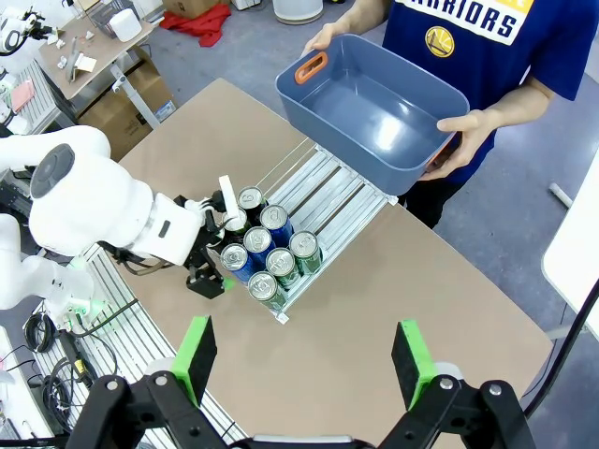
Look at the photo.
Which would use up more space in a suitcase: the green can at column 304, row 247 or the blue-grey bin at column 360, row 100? the blue-grey bin
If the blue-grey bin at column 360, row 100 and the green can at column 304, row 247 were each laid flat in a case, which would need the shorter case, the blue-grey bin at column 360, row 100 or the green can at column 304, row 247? the green can
